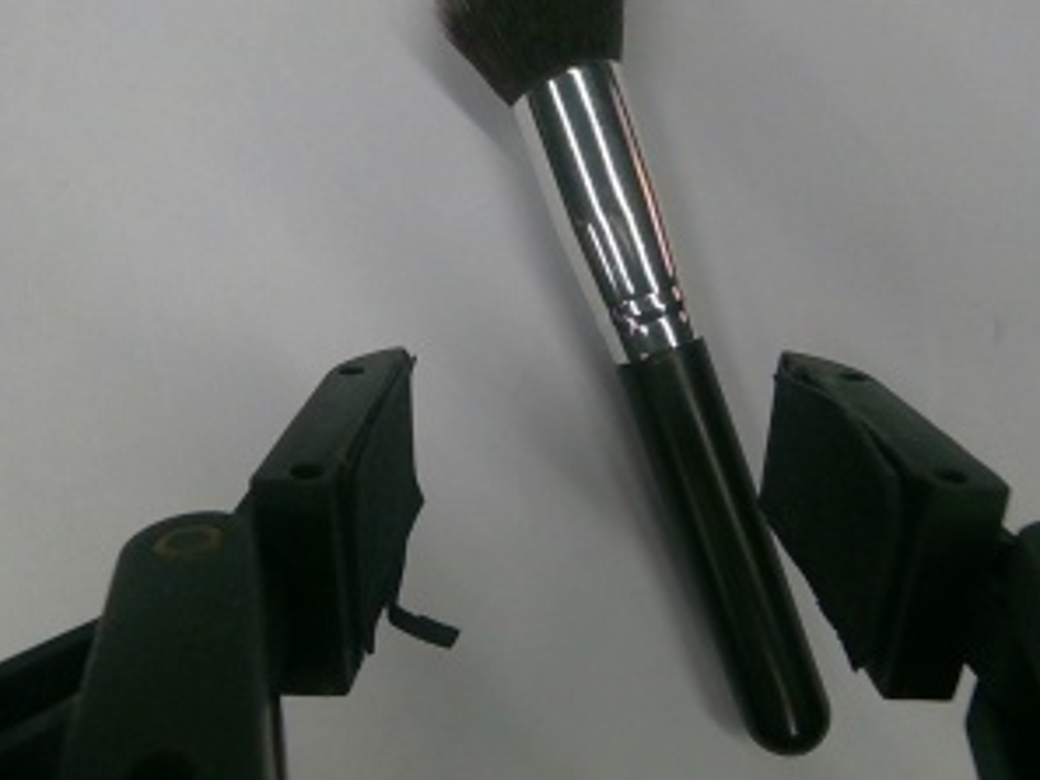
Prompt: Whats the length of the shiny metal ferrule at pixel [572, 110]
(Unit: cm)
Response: 5.0 cm

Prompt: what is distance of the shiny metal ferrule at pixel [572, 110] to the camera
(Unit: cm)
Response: 12.7 cm

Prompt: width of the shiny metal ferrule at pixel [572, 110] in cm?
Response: 1.8 cm

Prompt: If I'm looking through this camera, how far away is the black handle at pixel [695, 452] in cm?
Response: 13.3 cm

